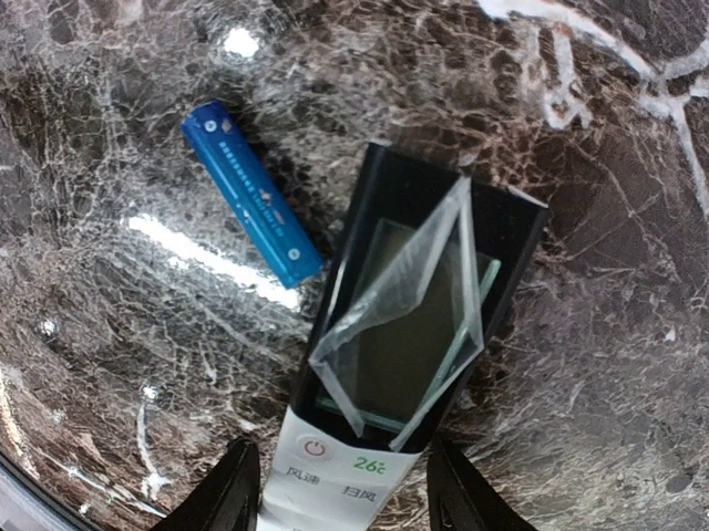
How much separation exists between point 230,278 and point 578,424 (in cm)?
10.3

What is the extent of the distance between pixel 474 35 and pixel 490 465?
11.2cm

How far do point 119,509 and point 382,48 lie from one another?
0.24 metres

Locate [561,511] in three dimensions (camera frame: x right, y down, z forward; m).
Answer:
(0.078, 0.088, 0.101)

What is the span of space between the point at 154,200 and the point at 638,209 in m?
0.12

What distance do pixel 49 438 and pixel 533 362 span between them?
0.752ft

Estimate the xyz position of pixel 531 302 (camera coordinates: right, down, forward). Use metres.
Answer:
(0.042, 0.008, 0.079)

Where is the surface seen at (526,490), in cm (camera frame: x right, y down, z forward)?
(6.0, 7.3, 9.9)

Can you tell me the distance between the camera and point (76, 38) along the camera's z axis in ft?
0.24

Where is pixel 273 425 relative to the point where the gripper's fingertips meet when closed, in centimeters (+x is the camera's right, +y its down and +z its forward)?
(-2.1, -0.5, 1.2)

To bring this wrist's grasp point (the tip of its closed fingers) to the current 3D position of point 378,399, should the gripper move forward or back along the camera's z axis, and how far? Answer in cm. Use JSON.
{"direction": "back", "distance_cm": 2.9}

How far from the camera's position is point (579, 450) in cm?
9.1

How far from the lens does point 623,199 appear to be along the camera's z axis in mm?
67

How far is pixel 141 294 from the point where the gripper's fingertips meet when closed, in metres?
0.07

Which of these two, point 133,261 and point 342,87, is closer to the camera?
point 342,87

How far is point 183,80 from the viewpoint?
0.07 metres

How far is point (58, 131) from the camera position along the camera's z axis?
0.279ft

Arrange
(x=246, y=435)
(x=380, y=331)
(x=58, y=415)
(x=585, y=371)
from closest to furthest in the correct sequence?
1. (x=380, y=331)
2. (x=585, y=371)
3. (x=246, y=435)
4. (x=58, y=415)

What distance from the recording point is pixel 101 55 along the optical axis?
7.5 cm

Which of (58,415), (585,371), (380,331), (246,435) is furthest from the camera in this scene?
(58,415)

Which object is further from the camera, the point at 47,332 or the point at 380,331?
the point at 47,332

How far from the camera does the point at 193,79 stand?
7.4cm

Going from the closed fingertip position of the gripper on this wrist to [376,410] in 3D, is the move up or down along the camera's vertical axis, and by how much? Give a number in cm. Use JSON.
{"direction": "up", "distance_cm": 2.5}

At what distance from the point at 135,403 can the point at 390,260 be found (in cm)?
11.3

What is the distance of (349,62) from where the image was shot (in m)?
0.07

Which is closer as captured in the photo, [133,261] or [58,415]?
[133,261]

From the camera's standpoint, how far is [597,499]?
97 millimetres
